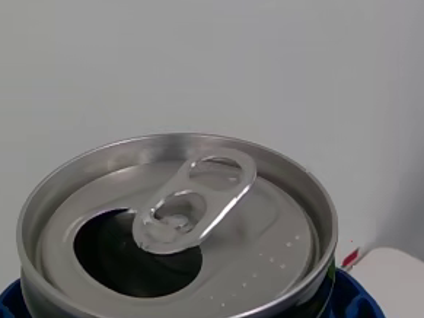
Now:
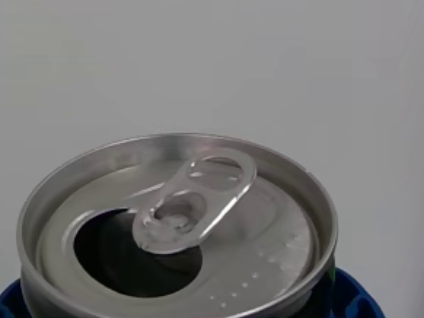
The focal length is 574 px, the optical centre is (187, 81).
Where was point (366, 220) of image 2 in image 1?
[356, 136]
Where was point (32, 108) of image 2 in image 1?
[174, 49]
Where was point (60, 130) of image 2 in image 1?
[185, 61]
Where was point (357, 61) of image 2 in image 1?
[362, 26]
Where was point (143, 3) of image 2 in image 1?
out of view
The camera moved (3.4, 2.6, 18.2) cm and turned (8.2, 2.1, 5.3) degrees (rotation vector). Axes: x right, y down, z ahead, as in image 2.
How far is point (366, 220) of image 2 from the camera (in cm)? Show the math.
In image 1: (356, 136)
Lens distortion: small
With the camera's turn undone = (356, 136) rotated by (-8.2, -2.1, -5.3) degrees = (345, 204)
Parallax in x = 345 − 366 = -21 px
Pixels from centre = 345 − 187 = 158 px
Depth = (focal length × move right − pixels from centre × move ahead) / parallax = (574 × 3.4 − 158 × 18.2) / (-21) = (1951.6 − 2875.6) / (-21) = -924 / (-21) = 44.0 cm
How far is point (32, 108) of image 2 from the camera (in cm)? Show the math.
In image 1: (174, 49)
Lens distortion: small
With the camera's turn undone = (174, 49) rotated by (-8.2, -2.1, -5.3) degrees = (154, 134)
Parallax in x = 154 − 32 = 122 px
Pixels from centre = 154 − 187 = -33 px
Depth = (focal length × move right − pixels from centre × move ahead) / parallax = (574 × 3.4 − (-33) × 18.2) / 122 = (1951.6 − (-600.6)) / 122 = 2552.2 / 122 = 20.9 cm
